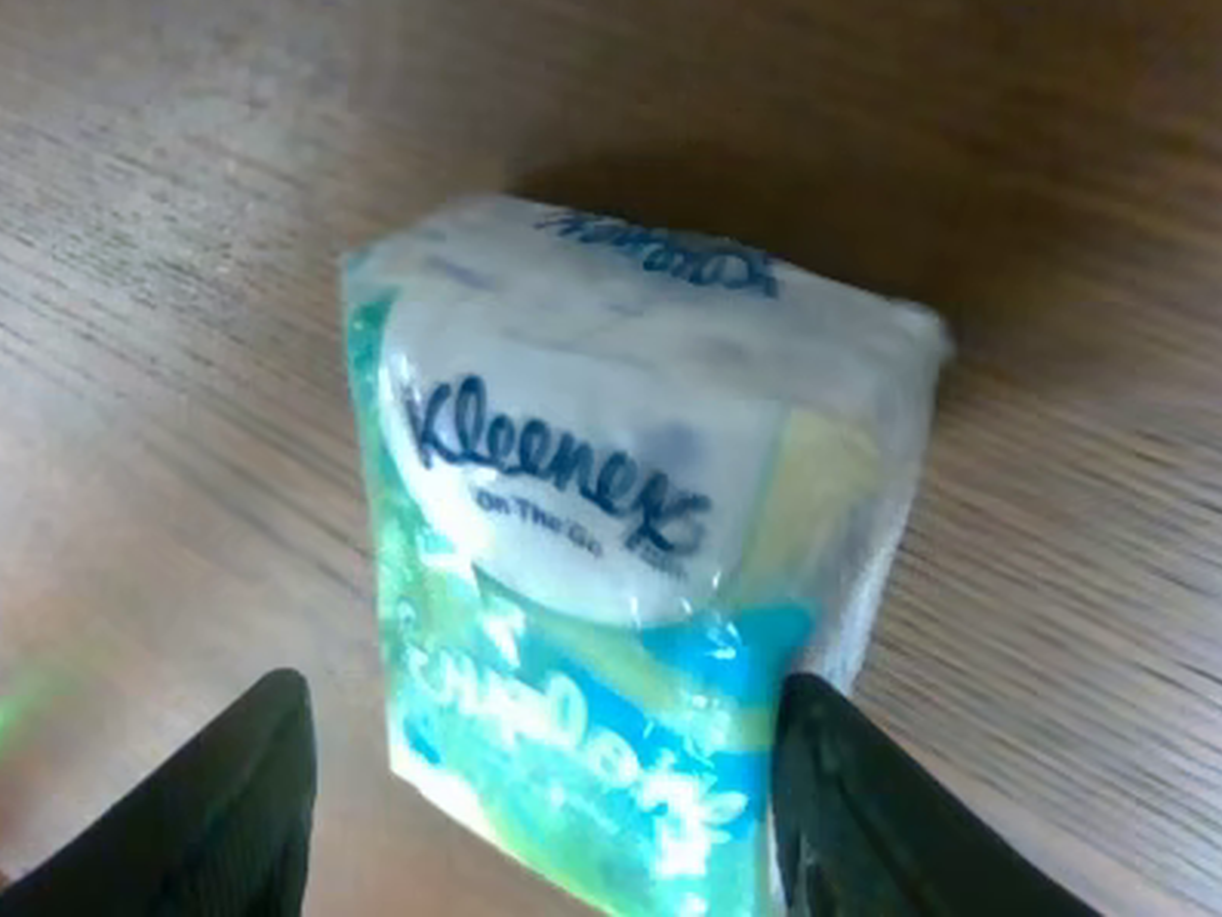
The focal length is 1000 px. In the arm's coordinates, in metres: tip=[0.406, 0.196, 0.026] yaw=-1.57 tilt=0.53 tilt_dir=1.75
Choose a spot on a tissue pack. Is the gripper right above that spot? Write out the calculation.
Tissue pack: pixel (644, 398)
Where the gripper would land: (533, 725)
Gap right in the image: about 0.007 m
Gap up in the image: about 0.037 m
Image right, in the arm's axes = (cos(yaw), sin(yaw)) = (cos(-1.57), sin(-1.57)) = (0.001, -1.000)
Image up, in the arm's axes = (-sin(yaw), cos(yaw)) = (1.000, 0.001)
Move = gap right * image right + gap up * image up = 0.007 * (0.001, -1.000) + 0.037 * (1.000, 0.001) = (0.037, -0.007) m
Target = tip + move = (0.406, 0.196) + (0.037, -0.007) = (0.443, 0.189) m
Length of the move = sqrt(0.037^2 + (-0.007)^2) = 0.038 m
Lined up (within 0.02 m)? 0.038 >= 0.02, so no
